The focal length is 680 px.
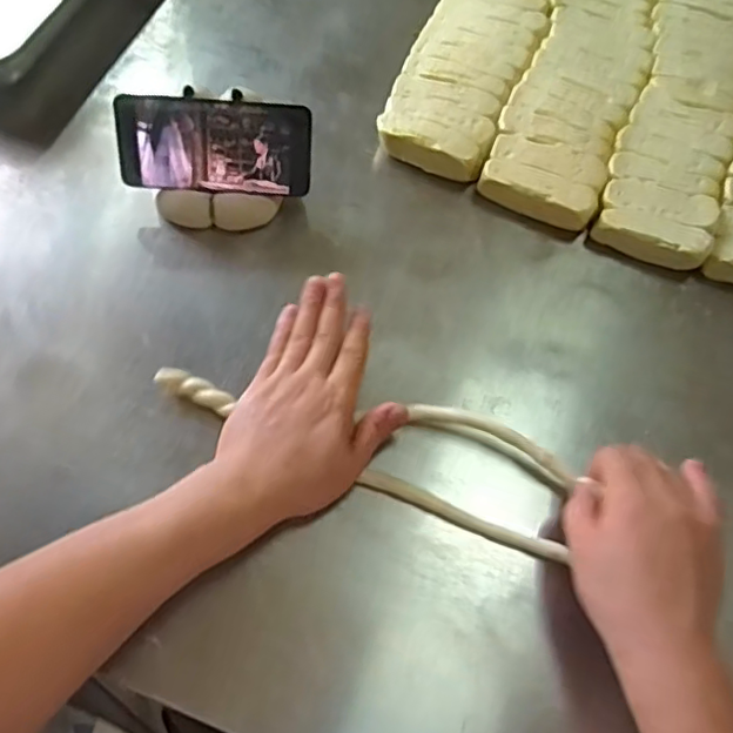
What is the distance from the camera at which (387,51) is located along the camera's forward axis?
73.6 cm

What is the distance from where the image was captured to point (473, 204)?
0.641 m

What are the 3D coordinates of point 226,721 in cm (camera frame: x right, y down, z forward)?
(-9.0, 22.9, 43.6)

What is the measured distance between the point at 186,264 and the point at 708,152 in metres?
0.484

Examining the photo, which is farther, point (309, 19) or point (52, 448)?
point (309, 19)

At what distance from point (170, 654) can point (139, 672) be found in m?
0.022

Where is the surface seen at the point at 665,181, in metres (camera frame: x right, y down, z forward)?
(0.268, -0.166, 0.608)

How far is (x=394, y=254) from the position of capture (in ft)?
2.004

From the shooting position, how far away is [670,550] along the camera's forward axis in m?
0.411

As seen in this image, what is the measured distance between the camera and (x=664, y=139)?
0.622m

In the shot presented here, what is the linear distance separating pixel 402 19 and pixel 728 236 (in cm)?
42.1

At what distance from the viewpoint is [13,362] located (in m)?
0.551

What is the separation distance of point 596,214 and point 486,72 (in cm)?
17.8

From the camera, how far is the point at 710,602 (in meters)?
0.402

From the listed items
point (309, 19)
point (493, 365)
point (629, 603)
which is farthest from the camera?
point (309, 19)

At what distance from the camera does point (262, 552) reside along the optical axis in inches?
18.92

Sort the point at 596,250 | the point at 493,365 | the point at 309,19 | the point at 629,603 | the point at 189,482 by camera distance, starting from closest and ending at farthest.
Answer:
the point at 629,603 → the point at 189,482 → the point at 493,365 → the point at 596,250 → the point at 309,19

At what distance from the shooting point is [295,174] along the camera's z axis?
60.3cm

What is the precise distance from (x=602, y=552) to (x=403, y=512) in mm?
141

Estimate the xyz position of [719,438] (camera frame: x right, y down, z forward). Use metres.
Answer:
(0.287, 0.059, 0.552)

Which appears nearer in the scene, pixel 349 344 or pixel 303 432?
pixel 303 432

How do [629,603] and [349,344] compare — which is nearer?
[629,603]

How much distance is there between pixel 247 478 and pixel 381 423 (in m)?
0.106
